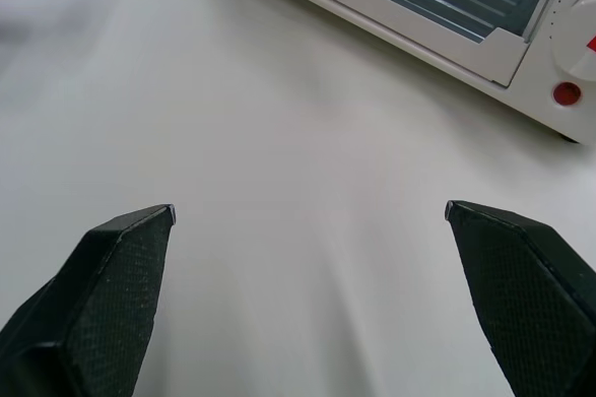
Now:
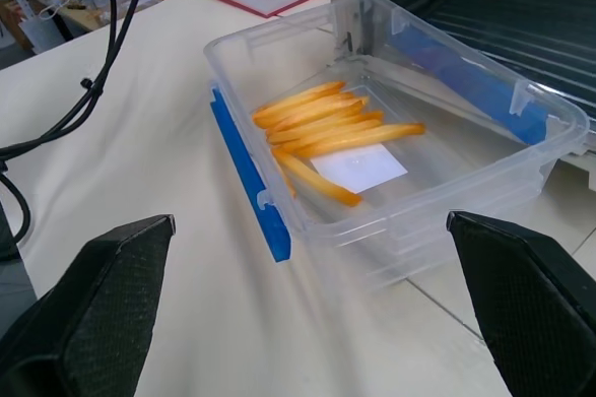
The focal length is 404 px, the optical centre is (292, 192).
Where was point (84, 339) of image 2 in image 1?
on the gripper
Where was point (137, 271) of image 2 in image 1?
on the gripper
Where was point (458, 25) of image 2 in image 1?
out of view
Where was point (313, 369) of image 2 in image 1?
hidden
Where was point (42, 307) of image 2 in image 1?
on the gripper
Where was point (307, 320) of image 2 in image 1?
hidden
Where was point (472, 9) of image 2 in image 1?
out of view
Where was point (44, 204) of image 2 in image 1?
out of view
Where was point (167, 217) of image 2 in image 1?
on the gripper
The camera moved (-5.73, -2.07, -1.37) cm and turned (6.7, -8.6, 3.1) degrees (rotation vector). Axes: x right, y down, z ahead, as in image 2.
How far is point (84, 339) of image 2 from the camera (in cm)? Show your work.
Same point in image 1: it moves with the camera, so can't triangulate
Depth ~ 6.0 cm
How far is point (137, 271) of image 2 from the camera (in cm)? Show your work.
Same point in image 1: it moves with the camera, so can't triangulate
Depth ~ 8.0 cm
